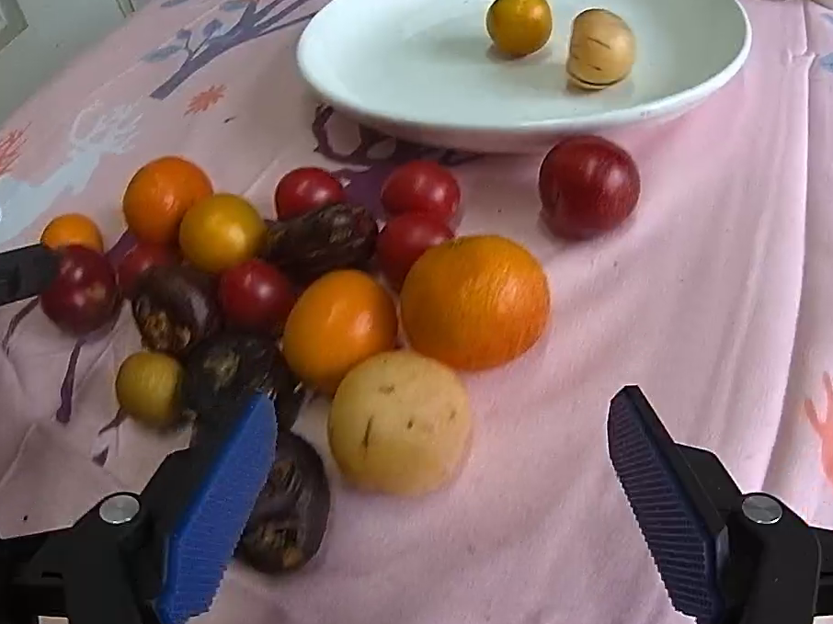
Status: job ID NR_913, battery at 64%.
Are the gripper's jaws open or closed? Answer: Open
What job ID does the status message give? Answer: NR_913
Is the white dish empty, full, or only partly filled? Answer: It is mostly empty, with just a couple of round items visible on it.
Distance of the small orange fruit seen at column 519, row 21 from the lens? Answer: 29.1 cm
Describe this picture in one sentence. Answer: A gripper with two fingers is over a pink patterned tablecloth where red, orange, yellow and dark fruit-like items lie in a group in front of a pale dish holding two more round items.
